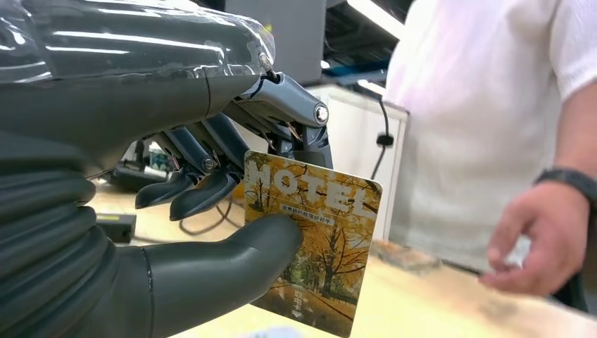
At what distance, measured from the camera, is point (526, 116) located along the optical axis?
0.49 metres

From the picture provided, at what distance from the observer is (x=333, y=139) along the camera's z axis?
46.4cm

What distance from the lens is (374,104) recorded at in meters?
0.51
